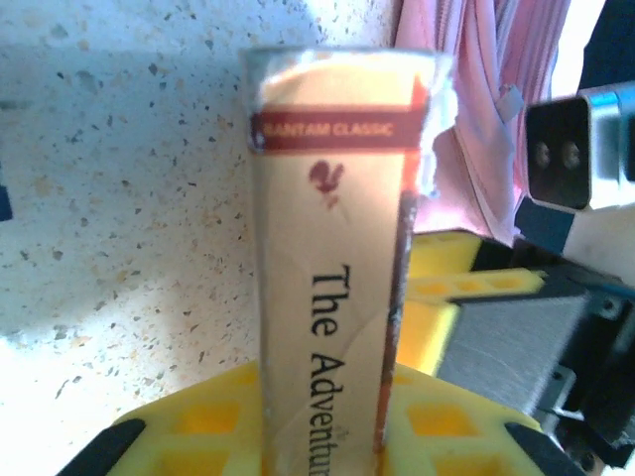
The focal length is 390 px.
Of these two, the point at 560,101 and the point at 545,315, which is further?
the point at 560,101

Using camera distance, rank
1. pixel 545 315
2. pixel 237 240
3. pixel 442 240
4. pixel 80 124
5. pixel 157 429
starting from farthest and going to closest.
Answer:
pixel 442 240 → pixel 237 240 → pixel 545 315 → pixel 80 124 → pixel 157 429

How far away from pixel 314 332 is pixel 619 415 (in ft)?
0.382

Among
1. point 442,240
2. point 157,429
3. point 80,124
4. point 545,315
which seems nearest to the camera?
point 157,429

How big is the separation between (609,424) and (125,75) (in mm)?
166

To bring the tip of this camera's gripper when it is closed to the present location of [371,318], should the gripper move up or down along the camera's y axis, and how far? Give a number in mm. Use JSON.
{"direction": "up", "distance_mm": 24}

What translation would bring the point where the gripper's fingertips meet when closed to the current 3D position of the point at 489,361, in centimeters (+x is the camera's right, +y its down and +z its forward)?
(4.8, 0.2, 1.8)

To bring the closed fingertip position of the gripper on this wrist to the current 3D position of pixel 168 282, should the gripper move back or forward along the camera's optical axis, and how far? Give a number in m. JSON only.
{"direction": "forward", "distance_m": 0.027}

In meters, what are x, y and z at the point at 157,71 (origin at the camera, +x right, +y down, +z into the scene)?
(-0.041, -0.043, 0.098)

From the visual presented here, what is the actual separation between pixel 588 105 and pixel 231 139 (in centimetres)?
11.9

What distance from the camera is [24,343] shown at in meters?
0.090

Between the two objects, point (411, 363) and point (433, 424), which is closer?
point (433, 424)

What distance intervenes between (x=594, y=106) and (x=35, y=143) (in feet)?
0.524

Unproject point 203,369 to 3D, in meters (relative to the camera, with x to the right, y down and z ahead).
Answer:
(-0.043, 0.050, 0.145)

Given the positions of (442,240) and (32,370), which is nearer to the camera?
(32,370)

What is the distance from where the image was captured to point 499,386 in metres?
0.113

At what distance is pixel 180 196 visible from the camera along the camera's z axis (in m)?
0.115

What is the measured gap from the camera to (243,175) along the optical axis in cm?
13.4

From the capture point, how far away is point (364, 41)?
17.3 cm

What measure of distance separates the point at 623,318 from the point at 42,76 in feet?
0.534

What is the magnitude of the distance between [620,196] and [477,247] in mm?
55

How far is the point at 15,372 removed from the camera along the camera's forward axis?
0.090 meters

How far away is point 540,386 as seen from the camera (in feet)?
0.373

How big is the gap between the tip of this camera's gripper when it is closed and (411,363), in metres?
0.033

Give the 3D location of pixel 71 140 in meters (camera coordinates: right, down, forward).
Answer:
(-0.056, -0.022, 0.087)

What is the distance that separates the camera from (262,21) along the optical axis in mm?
122

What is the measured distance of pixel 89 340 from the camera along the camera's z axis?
10.4 centimetres
